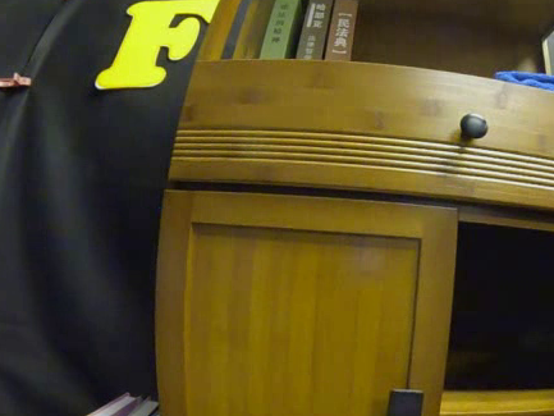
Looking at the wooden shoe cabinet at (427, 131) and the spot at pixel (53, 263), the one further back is the spot at pixel (53, 263).
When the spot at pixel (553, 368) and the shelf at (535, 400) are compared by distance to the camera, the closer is the shelf at (535, 400).
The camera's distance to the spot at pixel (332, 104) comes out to 0.384 m.
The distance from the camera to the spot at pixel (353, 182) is 0.361 m.
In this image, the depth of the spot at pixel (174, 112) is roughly 0.892 m.
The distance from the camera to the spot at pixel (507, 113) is 0.350 m.
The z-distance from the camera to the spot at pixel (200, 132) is 0.397 m.
